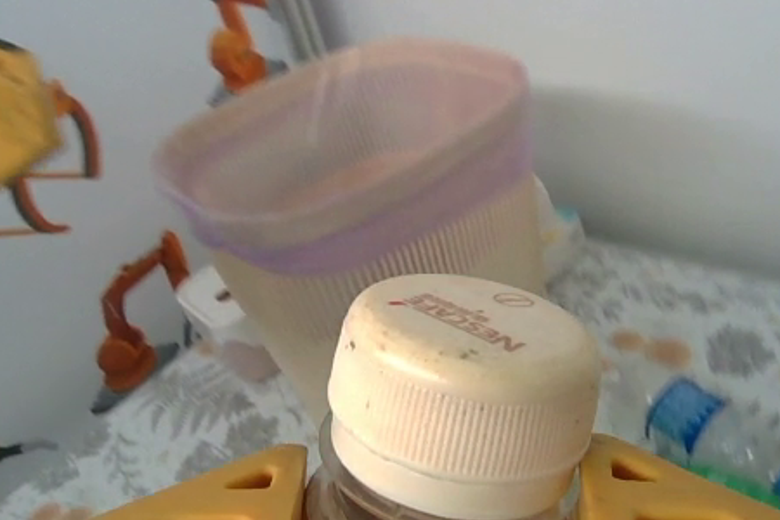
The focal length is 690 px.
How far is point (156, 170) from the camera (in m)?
0.481
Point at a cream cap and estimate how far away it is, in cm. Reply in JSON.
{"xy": [463, 383], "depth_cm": 7.0}
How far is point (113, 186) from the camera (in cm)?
77.5
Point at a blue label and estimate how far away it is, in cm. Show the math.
Location: (683, 406)
Edge pixels: (668, 437), (699, 387)
Apparent span = sqrt((699 - 668)^2 + (437 - 387)^2) = 59 px
Physical span ≈ 4.5 cm
Depth = focal length * physical span / apparent span = 690 * 4.5 / 59 = 52.6 cm
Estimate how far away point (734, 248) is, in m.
0.729
